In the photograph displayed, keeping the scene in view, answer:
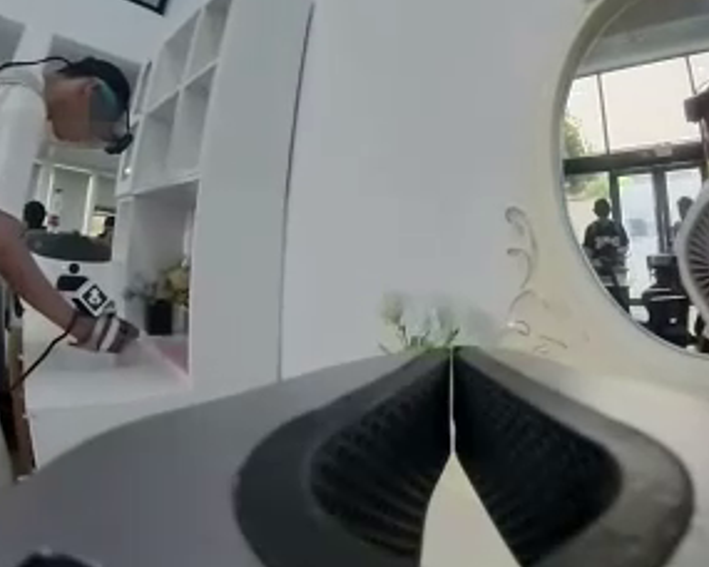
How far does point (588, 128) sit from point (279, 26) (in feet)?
3.085

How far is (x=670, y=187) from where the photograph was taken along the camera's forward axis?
38.9cm

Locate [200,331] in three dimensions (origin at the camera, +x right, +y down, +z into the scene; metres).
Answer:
(-0.361, 0.123, 0.921)

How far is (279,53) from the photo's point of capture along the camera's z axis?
0.969 meters

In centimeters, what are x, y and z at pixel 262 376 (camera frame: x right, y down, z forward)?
(-24.2, 24.8, 104.5)

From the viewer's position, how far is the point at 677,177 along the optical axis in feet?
1.243

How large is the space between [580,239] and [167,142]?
55.81 inches

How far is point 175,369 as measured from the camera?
1.039 meters

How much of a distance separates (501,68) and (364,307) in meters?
0.544

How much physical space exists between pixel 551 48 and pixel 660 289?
410 millimetres

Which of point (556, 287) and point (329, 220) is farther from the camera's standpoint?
point (329, 220)

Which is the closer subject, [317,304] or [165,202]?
[317,304]

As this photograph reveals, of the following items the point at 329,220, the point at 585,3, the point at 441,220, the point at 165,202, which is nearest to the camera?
the point at 585,3

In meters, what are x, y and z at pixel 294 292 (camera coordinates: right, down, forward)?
(-0.151, 0.024, 0.998)

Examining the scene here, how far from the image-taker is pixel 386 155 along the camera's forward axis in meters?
0.739

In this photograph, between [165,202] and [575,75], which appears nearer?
[575,75]

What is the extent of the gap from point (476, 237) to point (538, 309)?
0.502 ft

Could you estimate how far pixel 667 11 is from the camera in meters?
0.326

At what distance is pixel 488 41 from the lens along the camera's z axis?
1.758ft

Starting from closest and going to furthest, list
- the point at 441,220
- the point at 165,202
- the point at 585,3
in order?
1. the point at 585,3
2. the point at 441,220
3. the point at 165,202

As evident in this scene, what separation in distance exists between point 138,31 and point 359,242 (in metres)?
3.089

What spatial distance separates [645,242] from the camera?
423 millimetres

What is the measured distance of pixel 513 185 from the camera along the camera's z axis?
52.7 cm
